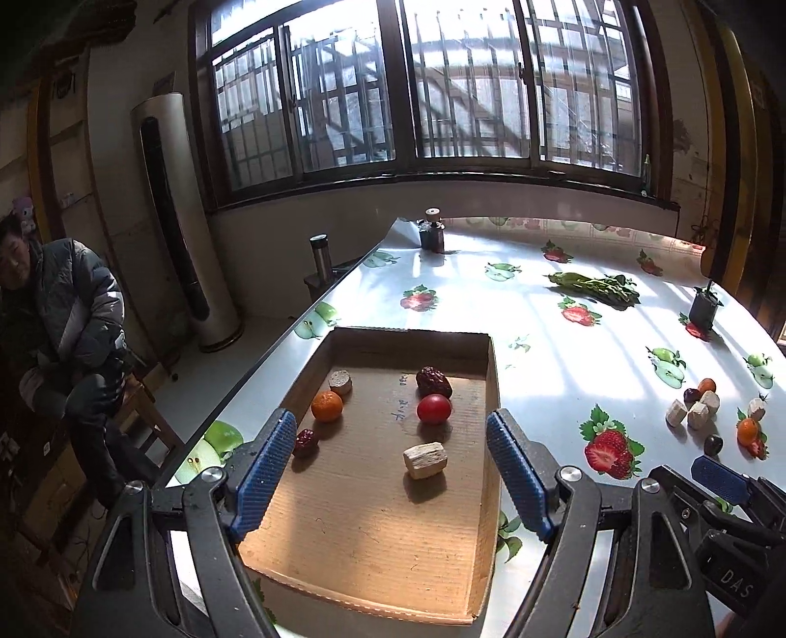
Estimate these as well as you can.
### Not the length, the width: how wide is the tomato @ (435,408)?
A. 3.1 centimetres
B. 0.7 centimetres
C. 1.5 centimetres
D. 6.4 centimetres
A. 3.1 centimetres

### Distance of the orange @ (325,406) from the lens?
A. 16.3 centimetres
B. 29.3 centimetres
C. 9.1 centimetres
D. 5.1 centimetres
B. 29.3 centimetres

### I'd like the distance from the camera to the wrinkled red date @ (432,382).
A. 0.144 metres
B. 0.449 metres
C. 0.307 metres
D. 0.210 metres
C. 0.307 metres

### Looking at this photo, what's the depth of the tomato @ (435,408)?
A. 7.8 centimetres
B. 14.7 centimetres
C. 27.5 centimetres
C. 27.5 centimetres

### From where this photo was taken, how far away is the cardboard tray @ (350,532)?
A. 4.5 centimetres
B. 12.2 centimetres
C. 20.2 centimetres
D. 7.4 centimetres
C. 20.2 centimetres

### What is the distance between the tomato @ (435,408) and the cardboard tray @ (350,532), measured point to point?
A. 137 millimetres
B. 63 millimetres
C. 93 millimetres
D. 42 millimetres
A. 137 millimetres

